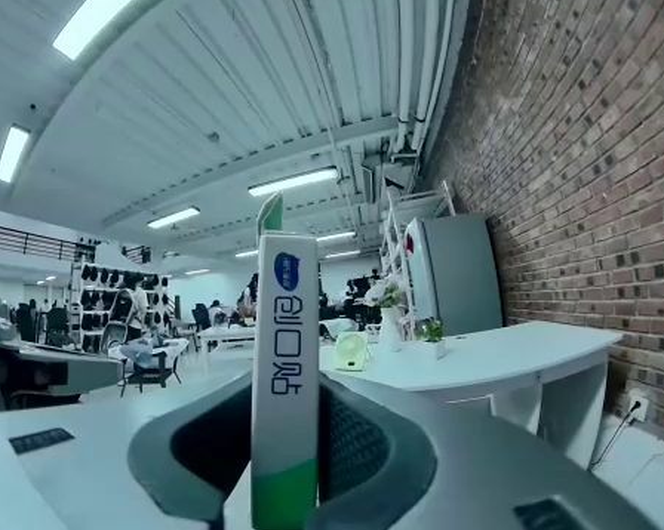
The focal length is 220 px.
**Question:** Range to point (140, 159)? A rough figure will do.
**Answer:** approx. 2.0 m

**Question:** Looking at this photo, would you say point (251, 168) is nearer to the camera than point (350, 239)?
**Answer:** yes

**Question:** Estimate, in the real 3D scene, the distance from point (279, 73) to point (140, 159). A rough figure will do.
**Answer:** approx. 2.0 m

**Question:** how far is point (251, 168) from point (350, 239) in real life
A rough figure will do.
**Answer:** approx. 2.8 m

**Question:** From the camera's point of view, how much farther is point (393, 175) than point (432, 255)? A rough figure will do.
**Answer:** approx. 1.3 m

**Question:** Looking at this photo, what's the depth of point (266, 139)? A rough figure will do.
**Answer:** approx. 2.3 m

